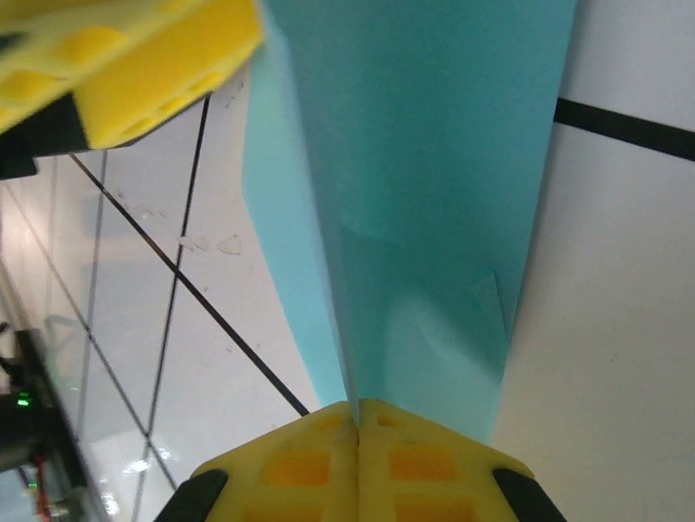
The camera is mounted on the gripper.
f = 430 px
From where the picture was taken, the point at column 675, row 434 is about 2.7 in away.
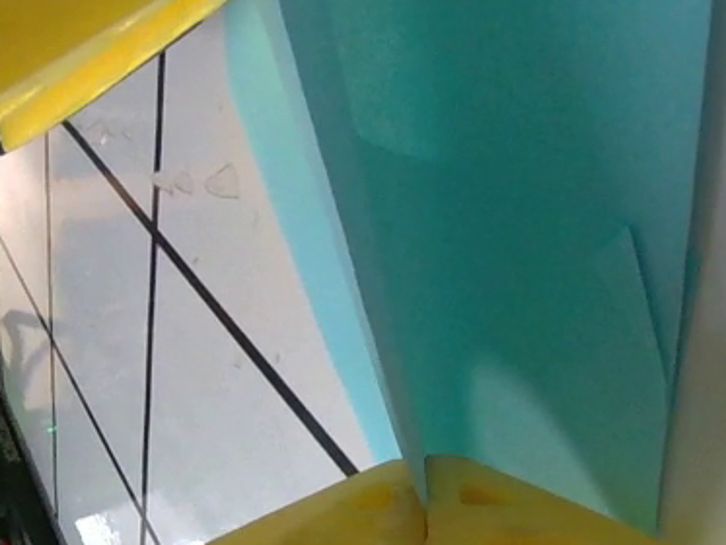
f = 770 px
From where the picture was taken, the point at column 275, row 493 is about 6.4 in away.
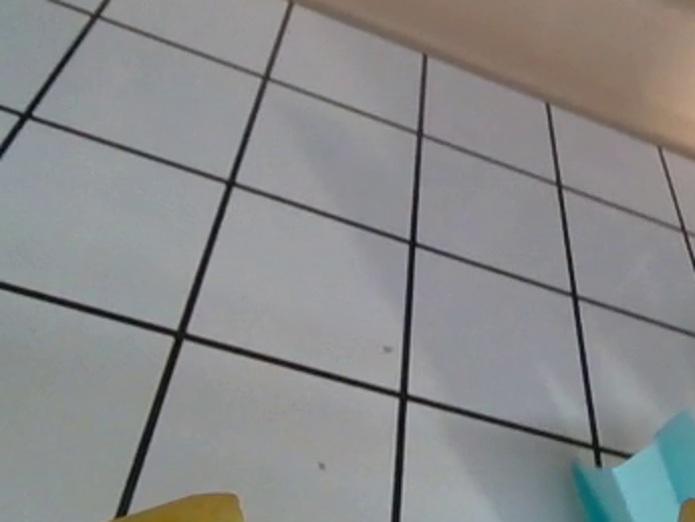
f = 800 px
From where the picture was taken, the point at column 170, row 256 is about 14.5 in away.
